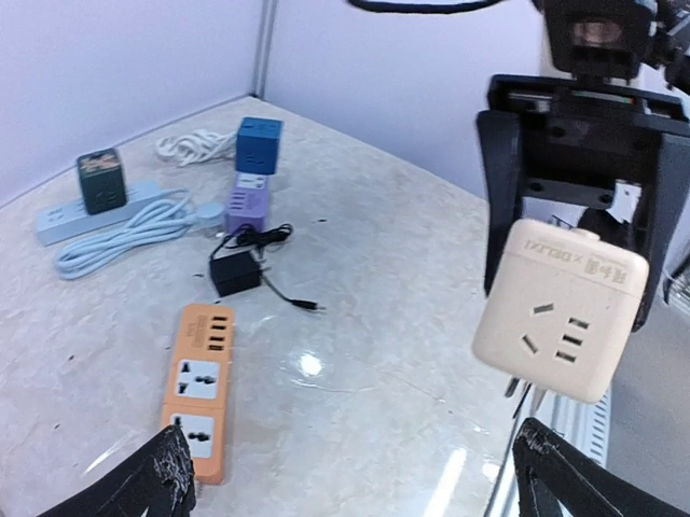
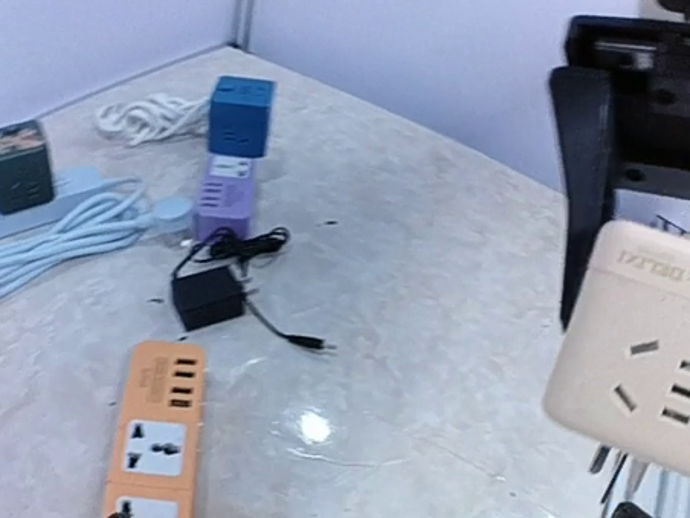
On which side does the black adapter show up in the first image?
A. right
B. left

B

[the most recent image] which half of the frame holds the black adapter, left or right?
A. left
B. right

A

